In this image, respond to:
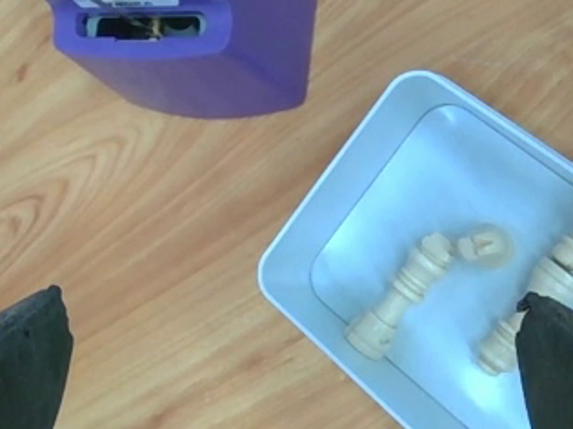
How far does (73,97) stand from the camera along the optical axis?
1.279 ft

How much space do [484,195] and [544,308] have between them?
0.179 m

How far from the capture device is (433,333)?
0.313 m

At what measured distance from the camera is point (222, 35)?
11.35 inches

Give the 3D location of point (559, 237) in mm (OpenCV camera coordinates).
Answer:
(104, 9, 297)

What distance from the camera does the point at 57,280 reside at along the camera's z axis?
384 millimetres

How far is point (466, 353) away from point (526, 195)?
6.6 centimetres

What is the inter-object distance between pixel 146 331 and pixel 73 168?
8.9 cm

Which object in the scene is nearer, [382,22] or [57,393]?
[57,393]

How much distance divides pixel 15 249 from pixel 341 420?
18.5cm

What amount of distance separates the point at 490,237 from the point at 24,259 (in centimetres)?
22.8

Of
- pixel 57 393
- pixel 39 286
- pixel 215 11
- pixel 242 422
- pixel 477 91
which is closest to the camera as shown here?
pixel 57 393

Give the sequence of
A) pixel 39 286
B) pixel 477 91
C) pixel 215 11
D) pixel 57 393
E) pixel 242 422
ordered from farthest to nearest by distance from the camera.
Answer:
pixel 39 286 → pixel 242 422 → pixel 477 91 → pixel 215 11 → pixel 57 393

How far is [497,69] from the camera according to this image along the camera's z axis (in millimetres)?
315

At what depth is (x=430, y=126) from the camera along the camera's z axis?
319mm

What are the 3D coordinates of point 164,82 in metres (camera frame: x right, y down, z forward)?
(-0.050, -0.054, 0.325)

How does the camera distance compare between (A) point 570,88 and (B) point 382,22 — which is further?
(B) point 382,22

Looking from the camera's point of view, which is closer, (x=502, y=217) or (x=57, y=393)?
(x=57, y=393)

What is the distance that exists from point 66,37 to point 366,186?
0.134 meters

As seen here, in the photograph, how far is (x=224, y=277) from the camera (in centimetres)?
35.1

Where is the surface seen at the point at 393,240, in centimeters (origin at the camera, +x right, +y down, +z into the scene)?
(4.4, 1.1, 32.2)

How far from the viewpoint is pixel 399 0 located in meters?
0.333

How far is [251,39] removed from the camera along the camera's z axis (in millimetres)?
301
